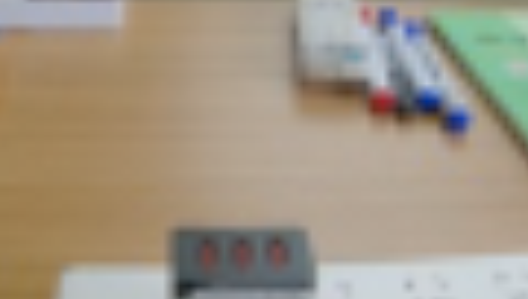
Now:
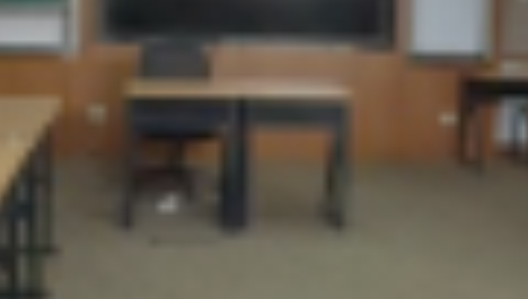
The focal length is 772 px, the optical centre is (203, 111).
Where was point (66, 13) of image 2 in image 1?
out of view
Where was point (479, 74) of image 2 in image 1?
out of view
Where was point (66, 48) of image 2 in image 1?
out of view
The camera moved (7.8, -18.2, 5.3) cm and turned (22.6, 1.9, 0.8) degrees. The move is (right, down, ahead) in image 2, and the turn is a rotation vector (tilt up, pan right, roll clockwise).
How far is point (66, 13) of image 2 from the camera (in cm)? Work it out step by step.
Match in image 1: out of view, so can't triangulate
Depth by eye ≈ 572.9 cm
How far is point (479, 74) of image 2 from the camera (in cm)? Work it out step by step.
Match in image 1: out of view, so can't triangulate
Depth by eye ≈ 614.7 cm
